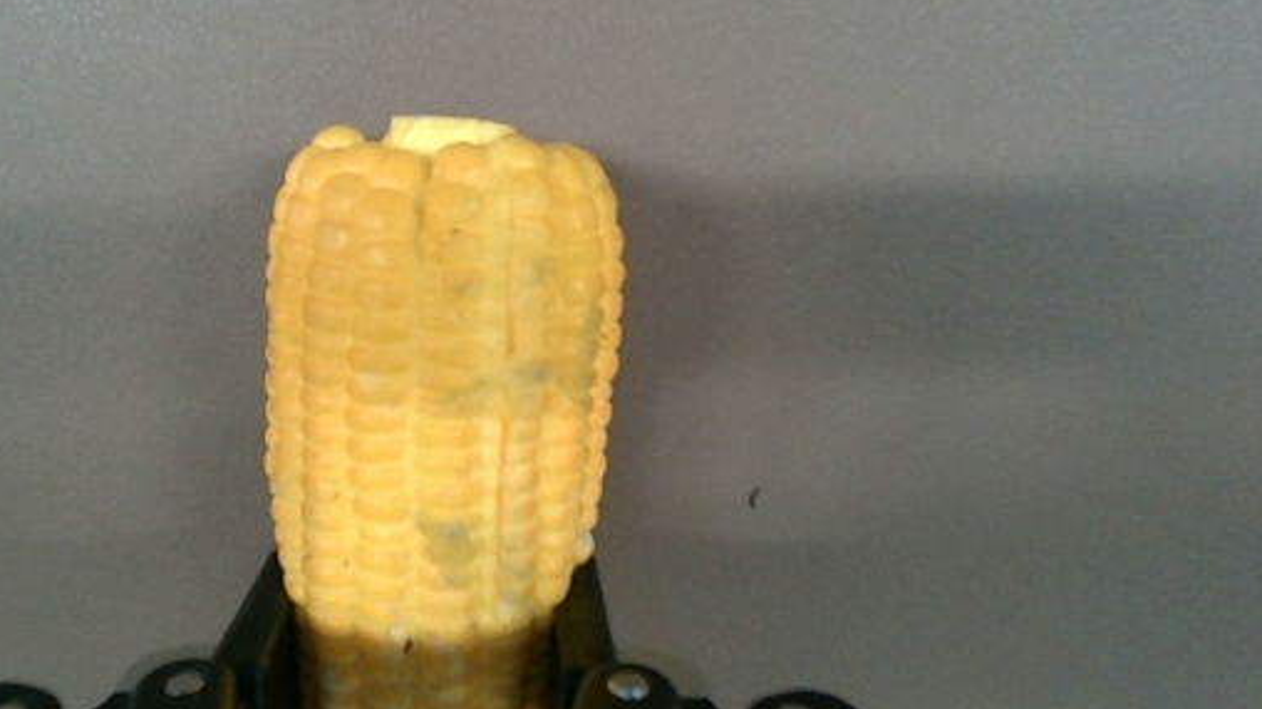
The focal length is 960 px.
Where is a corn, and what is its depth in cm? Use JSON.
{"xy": [447, 271], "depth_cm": 11.8}
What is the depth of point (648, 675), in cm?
11.7
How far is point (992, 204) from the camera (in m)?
0.155
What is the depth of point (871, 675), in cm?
16.9
